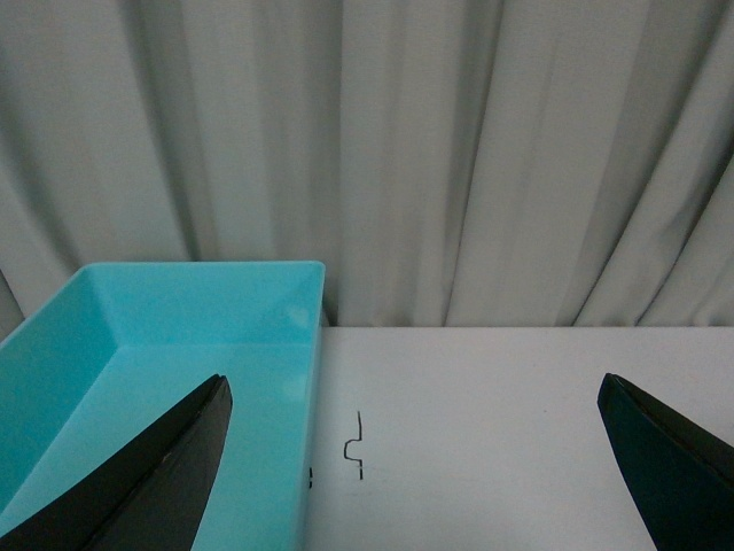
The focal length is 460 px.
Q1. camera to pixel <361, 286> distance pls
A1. Looking through the camera, pixel <361, 286> is about 50.5 cm away.

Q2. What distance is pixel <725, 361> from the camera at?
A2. The estimated depth of pixel <725, 361> from the camera is 49.7 cm.

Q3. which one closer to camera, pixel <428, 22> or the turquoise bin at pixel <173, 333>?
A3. Comparing pixel <428, 22> with the turquoise bin at pixel <173, 333>, the nearer to the camera is pixel <428, 22>.

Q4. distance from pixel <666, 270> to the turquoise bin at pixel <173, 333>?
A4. The distance separating pixel <666, 270> and the turquoise bin at pixel <173, 333> is roughly 53.8 cm.

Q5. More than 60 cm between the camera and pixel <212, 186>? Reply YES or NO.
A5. NO

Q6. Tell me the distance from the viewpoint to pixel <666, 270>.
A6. The depth of pixel <666, 270> is 49.3 cm.

